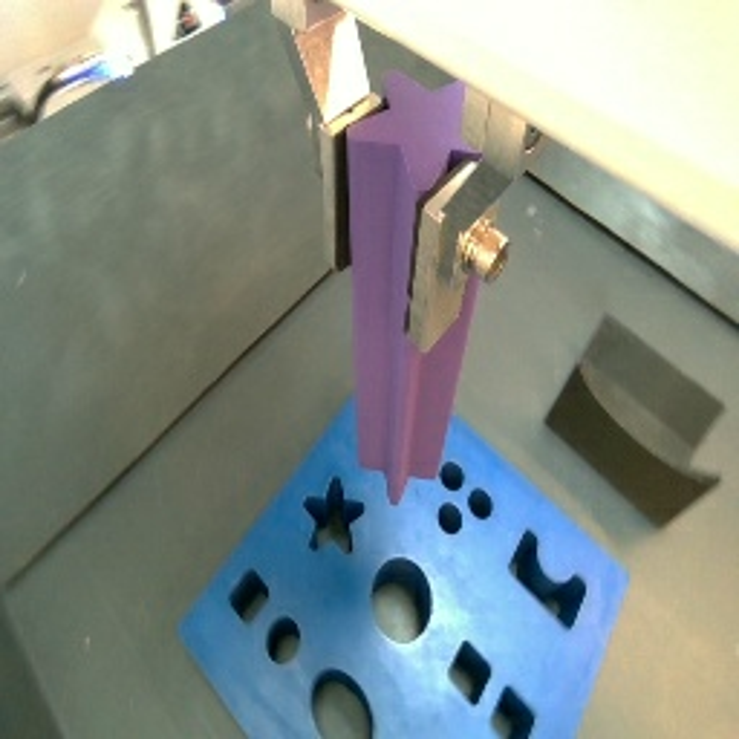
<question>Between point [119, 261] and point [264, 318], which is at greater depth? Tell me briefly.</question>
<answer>It's point [264, 318].</answer>
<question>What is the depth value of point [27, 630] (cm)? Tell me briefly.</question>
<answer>34 centimetres or so.</answer>
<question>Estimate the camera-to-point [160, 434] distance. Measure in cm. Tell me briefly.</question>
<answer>About 41 centimetres from the camera.</answer>
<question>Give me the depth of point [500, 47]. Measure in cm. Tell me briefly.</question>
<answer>Around 8 centimetres.</answer>
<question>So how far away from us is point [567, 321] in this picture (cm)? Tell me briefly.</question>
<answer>Approximately 49 centimetres.</answer>
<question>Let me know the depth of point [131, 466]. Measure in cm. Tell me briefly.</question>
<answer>I'd say 40 centimetres.</answer>
